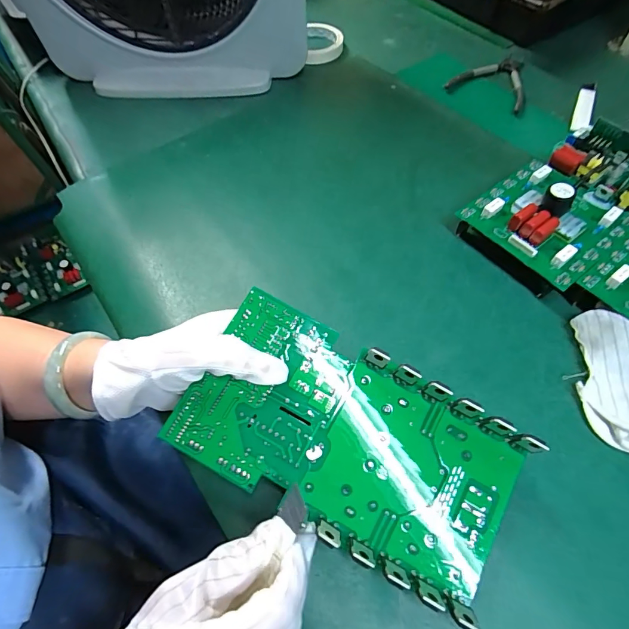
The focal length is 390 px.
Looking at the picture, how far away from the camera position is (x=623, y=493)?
295 millimetres

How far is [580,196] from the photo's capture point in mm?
415

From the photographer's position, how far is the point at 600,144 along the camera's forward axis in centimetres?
43.4

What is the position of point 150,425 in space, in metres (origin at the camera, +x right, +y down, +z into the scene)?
(-0.174, 0.118, 0.416)

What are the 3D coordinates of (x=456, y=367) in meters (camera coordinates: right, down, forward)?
(0.125, 0.047, 0.345)

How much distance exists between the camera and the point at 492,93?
1.850ft

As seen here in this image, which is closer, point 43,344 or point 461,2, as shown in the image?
point 43,344

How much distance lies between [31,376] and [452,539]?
12.90 inches

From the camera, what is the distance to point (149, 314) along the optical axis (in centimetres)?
38.2

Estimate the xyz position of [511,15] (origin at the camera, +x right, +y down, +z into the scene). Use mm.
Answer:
(315, -480, 629)

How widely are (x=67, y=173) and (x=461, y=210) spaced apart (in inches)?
18.60

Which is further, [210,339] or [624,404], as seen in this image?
[624,404]

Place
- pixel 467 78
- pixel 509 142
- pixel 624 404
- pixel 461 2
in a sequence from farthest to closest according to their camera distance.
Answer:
pixel 461 2 → pixel 467 78 → pixel 509 142 → pixel 624 404

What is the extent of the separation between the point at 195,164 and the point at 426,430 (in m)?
0.411

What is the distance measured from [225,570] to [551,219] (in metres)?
0.384

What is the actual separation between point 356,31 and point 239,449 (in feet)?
2.390

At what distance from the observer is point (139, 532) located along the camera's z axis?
33.2cm

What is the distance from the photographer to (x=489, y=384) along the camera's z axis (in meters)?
0.339

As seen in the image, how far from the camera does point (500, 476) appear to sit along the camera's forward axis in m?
0.273

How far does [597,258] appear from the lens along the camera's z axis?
367mm

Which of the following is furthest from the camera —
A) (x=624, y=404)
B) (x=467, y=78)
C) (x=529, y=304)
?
(x=467, y=78)

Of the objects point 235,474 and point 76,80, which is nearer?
point 235,474

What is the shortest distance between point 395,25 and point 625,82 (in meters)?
0.365
